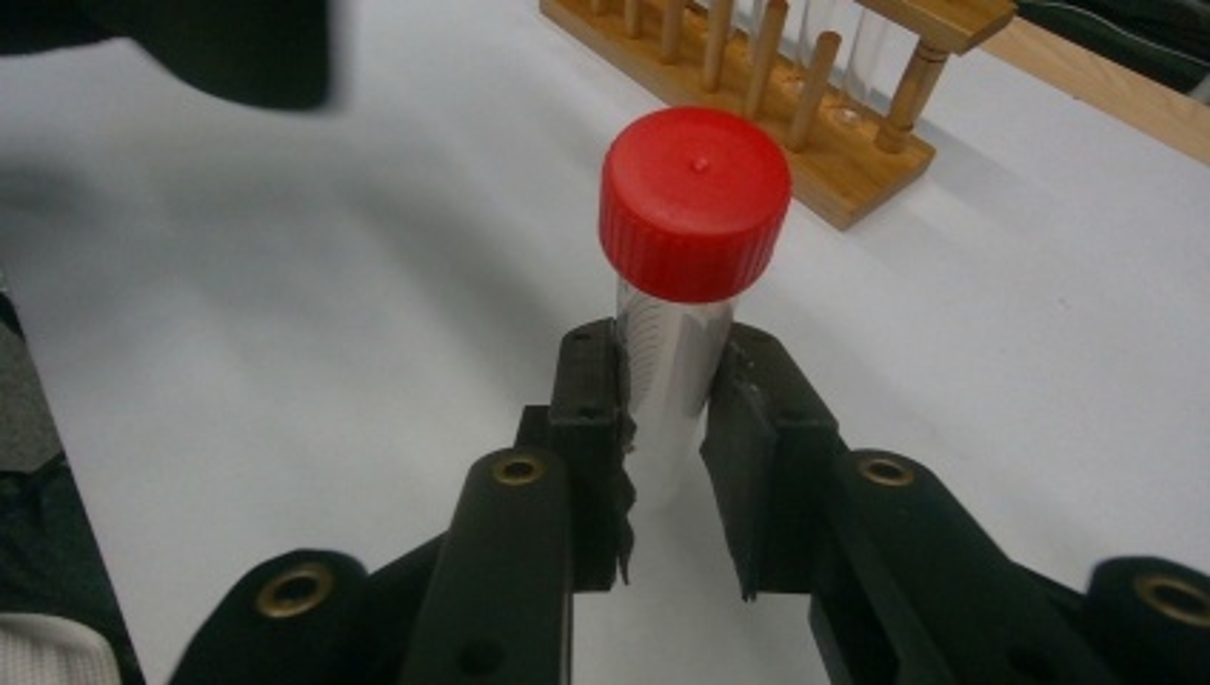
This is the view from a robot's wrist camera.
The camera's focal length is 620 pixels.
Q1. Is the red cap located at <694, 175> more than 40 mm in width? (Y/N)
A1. N

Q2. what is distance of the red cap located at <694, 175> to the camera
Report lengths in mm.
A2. 59

